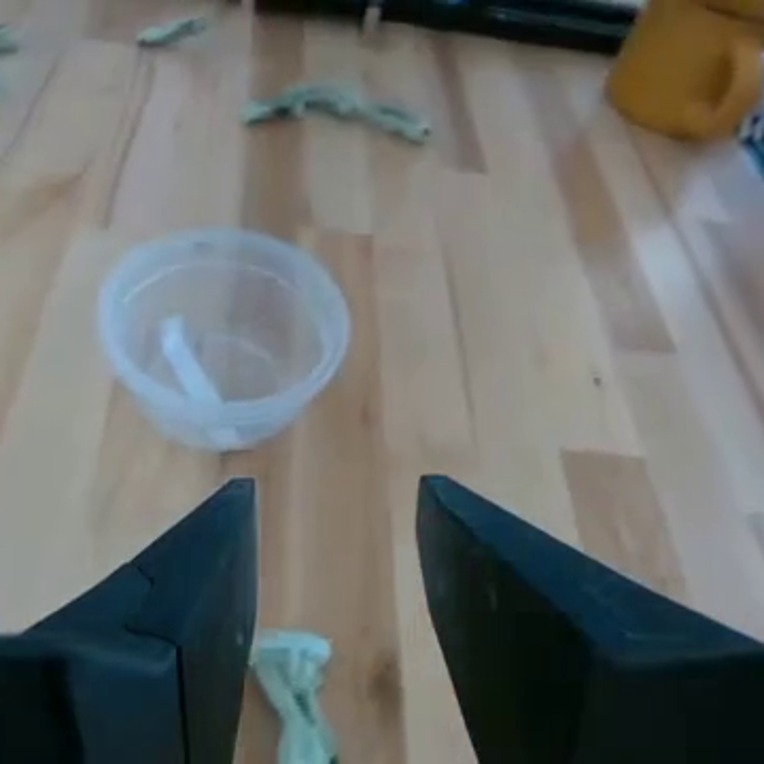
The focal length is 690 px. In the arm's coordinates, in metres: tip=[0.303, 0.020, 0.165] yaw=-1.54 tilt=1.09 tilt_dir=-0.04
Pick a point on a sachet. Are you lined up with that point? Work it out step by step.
Sachet: pixel (291, 684)
Where the gripper would land if it went straight down: below the picture
Error right in the picture ≈ 0.015 m
Error up in the picture ≈ 0.030 m
Picture right, in the arm's axes = (cos(yaw), sin(yaw)) = (cos(-1.54), sin(-1.54)) = (0.031, -1.000)
Picture up, in the arm's axes = (-sin(yaw), cos(yaw)) = (1.000, 0.031)
Move = error right × picture right + error up × picture up = 0.015 × (0.031, -1.000) + 0.030 × (1.000, 0.031) = (0.030, -0.014) m
New position = tip + move = (0.303, 0.020) + (0.030, -0.014) = (0.333, 0.006) m
Distance to move = √(0.030² + (-0.014)²) = 0.033 m
Lined up (within 0.02 m)? 0.033 ≥ 0.02, so no
